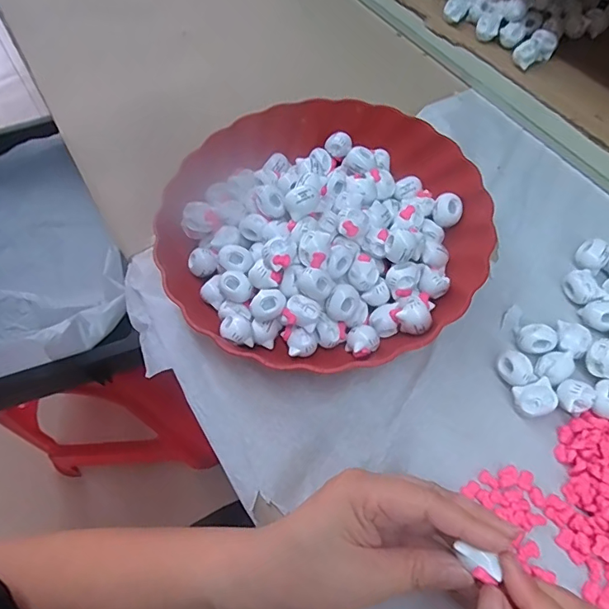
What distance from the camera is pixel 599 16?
1.533ft

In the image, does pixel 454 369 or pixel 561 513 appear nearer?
pixel 561 513

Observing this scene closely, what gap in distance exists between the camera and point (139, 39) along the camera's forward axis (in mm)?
529

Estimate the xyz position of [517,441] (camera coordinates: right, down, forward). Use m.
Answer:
(0.142, 0.091, 0.314)

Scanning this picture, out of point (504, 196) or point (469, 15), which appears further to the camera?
point (469, 15)

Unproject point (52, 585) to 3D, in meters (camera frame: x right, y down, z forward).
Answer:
(-0.132, 0.148, 0.249)

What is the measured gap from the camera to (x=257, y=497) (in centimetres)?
29.9

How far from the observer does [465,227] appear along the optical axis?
1.197ft

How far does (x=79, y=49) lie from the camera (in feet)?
1.606

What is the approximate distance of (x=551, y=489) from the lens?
297 millimetres

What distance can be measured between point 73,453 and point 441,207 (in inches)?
36.46

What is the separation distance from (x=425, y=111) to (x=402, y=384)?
0.828 ft

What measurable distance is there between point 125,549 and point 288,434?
0.113 m

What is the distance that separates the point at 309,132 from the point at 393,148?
0.075 m

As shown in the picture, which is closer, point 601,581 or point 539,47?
point 601,581

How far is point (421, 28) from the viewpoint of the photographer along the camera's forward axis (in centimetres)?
51.0

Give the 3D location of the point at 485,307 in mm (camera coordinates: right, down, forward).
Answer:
(136, 2, 354)

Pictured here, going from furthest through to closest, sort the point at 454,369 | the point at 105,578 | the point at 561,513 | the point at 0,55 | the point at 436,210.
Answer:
the point at 0,55, the point at 436,210, the point at 454,369, the point at 561,513, the point at 105,578

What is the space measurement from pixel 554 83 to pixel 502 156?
0.106m

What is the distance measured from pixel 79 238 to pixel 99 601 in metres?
0.583

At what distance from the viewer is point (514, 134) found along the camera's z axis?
435mm

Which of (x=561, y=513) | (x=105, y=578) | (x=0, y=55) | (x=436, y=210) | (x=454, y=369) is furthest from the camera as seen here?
(x=0, y=55)

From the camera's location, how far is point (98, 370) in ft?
1.884
